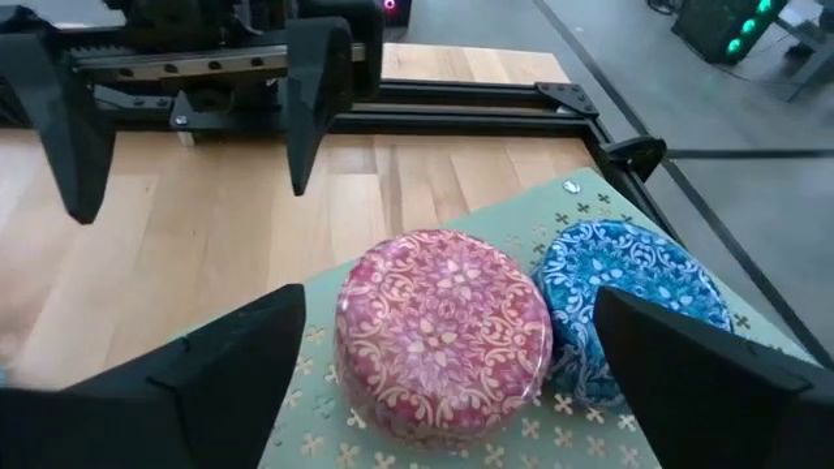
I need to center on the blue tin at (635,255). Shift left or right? right
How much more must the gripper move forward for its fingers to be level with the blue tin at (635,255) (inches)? about 1.6 inches
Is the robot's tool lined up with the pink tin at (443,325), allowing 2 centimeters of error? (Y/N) Y
